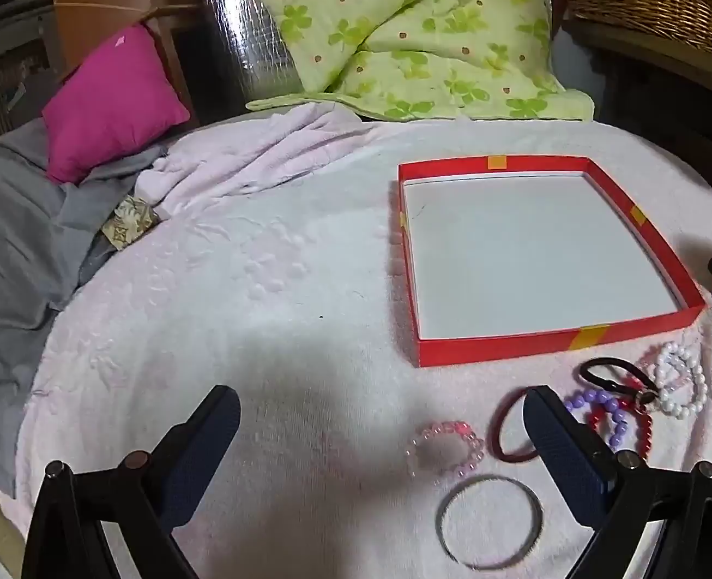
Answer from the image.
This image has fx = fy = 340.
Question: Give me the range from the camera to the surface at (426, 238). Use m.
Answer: 0.322 meters

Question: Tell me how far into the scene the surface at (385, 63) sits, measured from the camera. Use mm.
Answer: 705 millimeters

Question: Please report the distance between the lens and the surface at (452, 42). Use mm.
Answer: 634 millimeters

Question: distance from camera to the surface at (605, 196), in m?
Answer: 0.320 meters

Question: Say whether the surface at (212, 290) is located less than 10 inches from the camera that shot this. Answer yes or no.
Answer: no

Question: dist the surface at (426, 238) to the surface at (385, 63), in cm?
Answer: 64.9 centimeters

